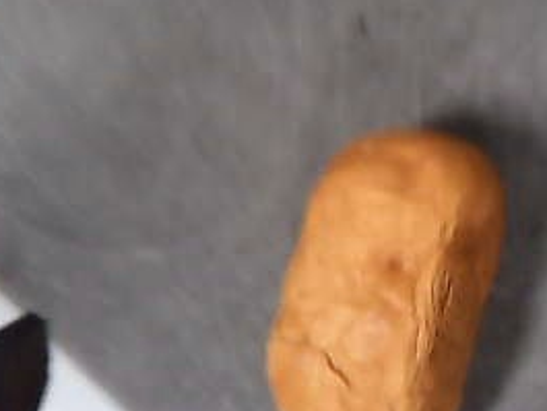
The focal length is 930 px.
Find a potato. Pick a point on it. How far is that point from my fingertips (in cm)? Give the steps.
Where the fingertips would meet: pixel (391, 342), depth ~ 12.3 cm
Potato: pixel (397, 255), depth ~ 22.5 cm
Ahead = object depth - fingertip depth = 22.5 - 12.3 = 10.2 cm
Right of the fingertips ~ 0.2 cm
Down from the fingertips ~ 0.3 cm
Straight-line distance = sqrt(ahead**2 + right**2 + down**2) = sqrt(10.2**2 + 0.2**2 + 0.3**2) = 10.2 cm
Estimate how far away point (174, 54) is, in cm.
29.7
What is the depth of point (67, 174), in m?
0.304
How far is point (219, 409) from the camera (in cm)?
28.5
